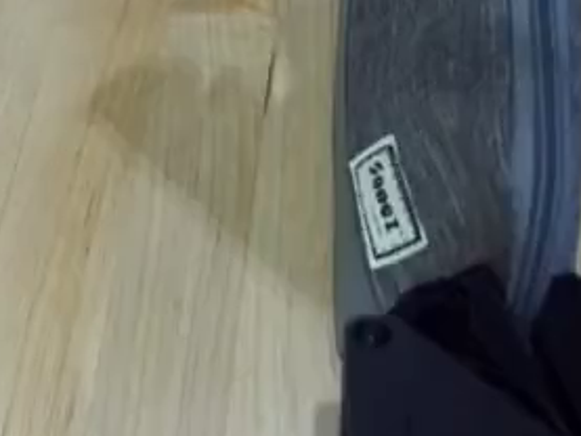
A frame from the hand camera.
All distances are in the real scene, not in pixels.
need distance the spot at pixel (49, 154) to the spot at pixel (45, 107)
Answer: 0.9 inches.
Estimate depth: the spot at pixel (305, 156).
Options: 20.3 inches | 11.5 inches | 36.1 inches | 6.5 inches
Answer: 11.5 inches
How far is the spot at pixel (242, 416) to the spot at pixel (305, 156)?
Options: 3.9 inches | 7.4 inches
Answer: 3.9 inches
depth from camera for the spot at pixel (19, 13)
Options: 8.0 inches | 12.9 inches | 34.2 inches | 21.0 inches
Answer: 12.9 inches
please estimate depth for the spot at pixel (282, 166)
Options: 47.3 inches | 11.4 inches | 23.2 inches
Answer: 11.4 inches
